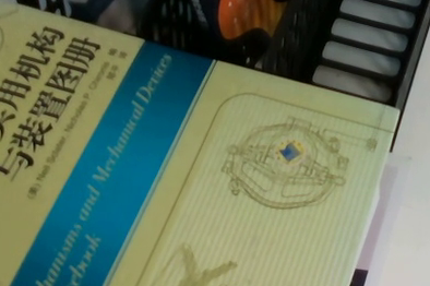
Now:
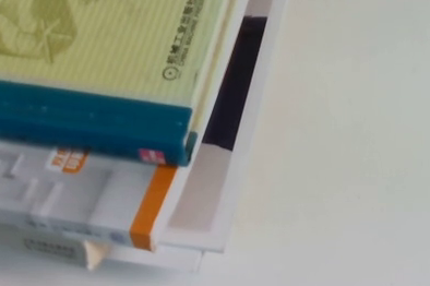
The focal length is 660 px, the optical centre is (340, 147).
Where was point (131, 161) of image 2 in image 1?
out of view
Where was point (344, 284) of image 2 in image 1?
out of view
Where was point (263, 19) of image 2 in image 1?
[365, 272]
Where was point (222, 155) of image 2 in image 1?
out of view
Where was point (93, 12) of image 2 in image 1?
out of view
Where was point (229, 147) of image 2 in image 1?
out of view
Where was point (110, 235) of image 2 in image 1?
out of view
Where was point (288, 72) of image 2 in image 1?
out of view
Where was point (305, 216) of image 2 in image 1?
out of view
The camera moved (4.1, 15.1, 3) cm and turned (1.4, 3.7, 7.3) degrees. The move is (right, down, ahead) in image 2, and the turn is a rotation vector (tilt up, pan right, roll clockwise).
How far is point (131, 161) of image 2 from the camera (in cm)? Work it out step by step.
Same point in image 1: out of view, so can't triangulate
Estimated depth ≈ 27.1 cm
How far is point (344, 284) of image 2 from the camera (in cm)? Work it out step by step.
Same point in image 1: out of view, so can't triangulate
Estimated depth ≈ 33.4 cm
